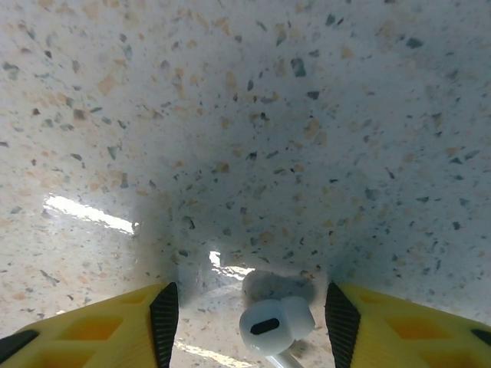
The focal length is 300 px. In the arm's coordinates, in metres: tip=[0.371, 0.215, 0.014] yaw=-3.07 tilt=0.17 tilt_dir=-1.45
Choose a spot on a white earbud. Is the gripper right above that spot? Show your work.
White earbud: pixel (272, 323)
Where the gripper would land: (251, 298)
Offset right in the picture ~ 0.007 m
Offset up in the picture ~ -0.004 m
Picture right, in the arm's axes = (cos(yaw), sin(yaw)) = (cos(-3.07), sin(-3.07)) = (-0.997, -0.072)
Picture up, in the arm's axes = (-sin(yaw), cos(yaw)) = (0.072, -0.997)
Move = offset right * picture right + offset up * picture up = 0.007 * (-0.997, -0.072) + (-0.004) * (0.072, -0.997) = (-0.007, 0.003) m
New position = tip + move = (0.371, 0.215) + (-0.007, 0.003) = (0.364, 0.218) m
Distance to move = sqrt((-0.007)**2 + 0.003**2) = 0.008 m
Lined up (within 0.02 m)? 0.008 < 0.02, so yes
